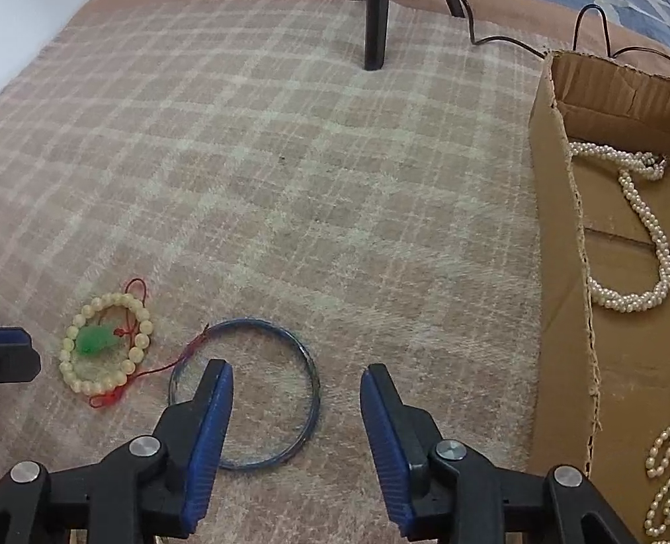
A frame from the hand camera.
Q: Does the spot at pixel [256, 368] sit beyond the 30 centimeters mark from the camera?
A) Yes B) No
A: B) No
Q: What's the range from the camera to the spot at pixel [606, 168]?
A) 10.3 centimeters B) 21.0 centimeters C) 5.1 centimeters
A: B) 21.0 centimeters
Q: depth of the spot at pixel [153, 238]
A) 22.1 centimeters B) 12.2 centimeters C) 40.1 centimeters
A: A) 22.1 centimeters
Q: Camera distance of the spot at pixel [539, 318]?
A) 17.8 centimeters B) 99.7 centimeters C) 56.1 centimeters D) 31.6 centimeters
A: A) 17.8 centimeters
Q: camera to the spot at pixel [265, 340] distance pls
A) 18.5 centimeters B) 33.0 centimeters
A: A) 18.5 centimeters
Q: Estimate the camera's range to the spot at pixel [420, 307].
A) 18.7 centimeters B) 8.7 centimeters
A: A) 18.7 centimeters
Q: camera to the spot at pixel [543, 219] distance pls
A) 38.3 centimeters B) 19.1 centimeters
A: B) 19.1 centimeters
